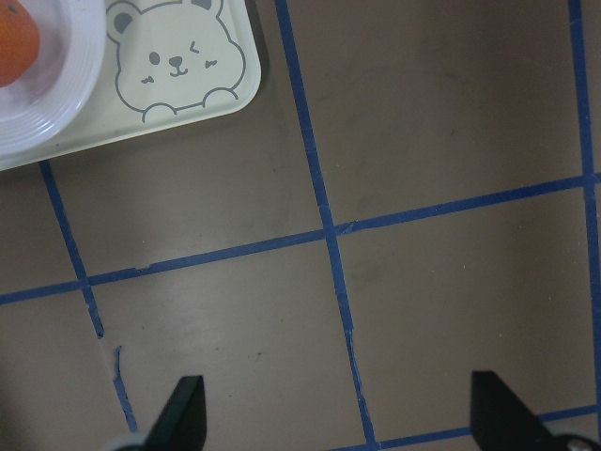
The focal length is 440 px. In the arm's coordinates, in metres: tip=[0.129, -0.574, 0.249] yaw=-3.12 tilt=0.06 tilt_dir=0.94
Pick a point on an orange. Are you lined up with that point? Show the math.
Orange: pixel (20, 33)
Where the gripper would land: (326, 243)
Gap right in the picture ≈ -0.229 m
Gap up in the picture ≈ 0.180 m
Picture right, in the arm's axes = (cos(yaw), sin(yaw)) = (cos(-3.12), sin(-3.12)) = (-1.000, -0.022)
Picture up, in the arm's axes = (-sin(yaw), cos(yaw)) = (0.022, -1.000)
Move = gap right × picture right + gap up × picture up = -0.229 × (-1.000, -0.022) + 0.180 × (0.022, -1.000) = (0.233, -0.175) m
New position = tip + move = (0.129, -0.574) + (0.233, -0.175) = (0.362, -0.749) m
Distance to move = √(0.233² + (-0.175)²) = 0.291 m
Lined up (within 0.02 m)? 0.291 ≥ 0.02, so no
